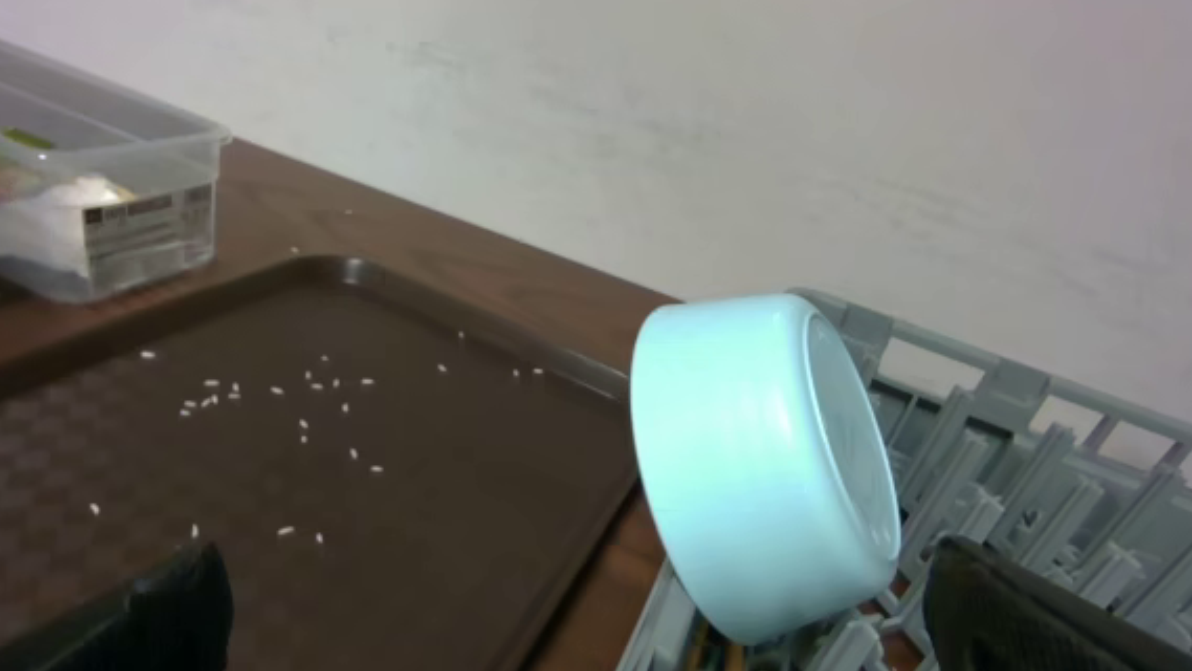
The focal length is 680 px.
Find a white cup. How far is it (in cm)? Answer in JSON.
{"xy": [757, 433], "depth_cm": 18.6}
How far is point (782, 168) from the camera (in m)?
0.56
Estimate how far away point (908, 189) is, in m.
0.53
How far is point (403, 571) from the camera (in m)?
0.30
